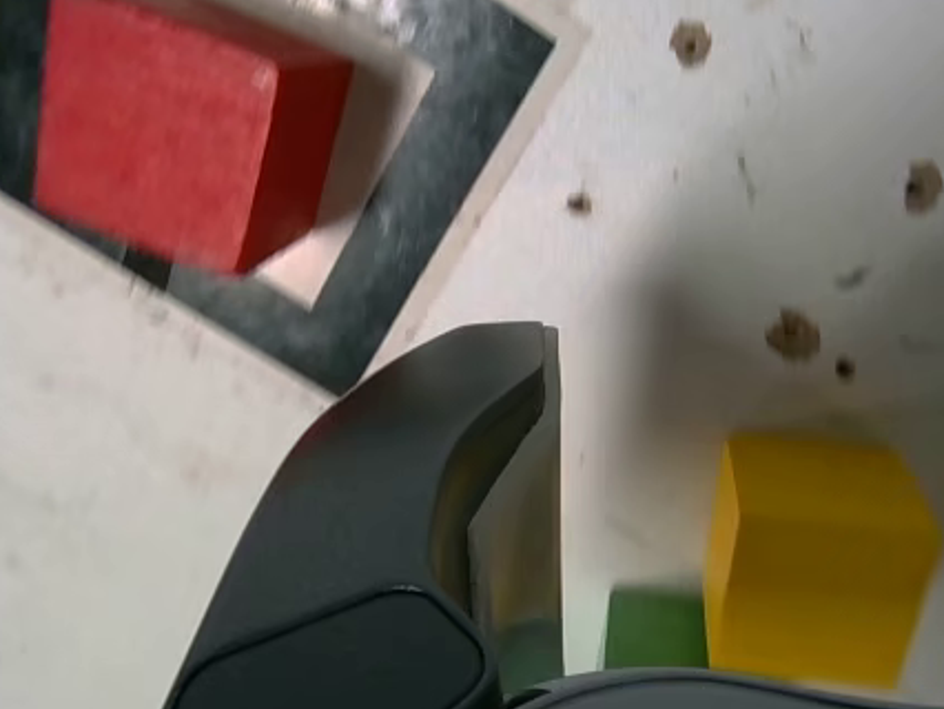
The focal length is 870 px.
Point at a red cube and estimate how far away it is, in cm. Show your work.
Position in the image: (160, 120)
Edges: (41, 112), (340, 149)
Size in pixels = √((340 − 41)² + (149 − 112)²) = 301 px
True size ≈ 5.8 cm
Depth = focal length × true size / size in pixels = 870 × 5.8 / 301 = 16.8 cm
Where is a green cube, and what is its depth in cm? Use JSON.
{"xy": [659, 623], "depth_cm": 22.5}
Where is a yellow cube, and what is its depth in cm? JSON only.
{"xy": [818, 552], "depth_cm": 17.6}
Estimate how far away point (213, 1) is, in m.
0.18
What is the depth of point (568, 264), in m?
0.20
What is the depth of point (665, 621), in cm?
22.5
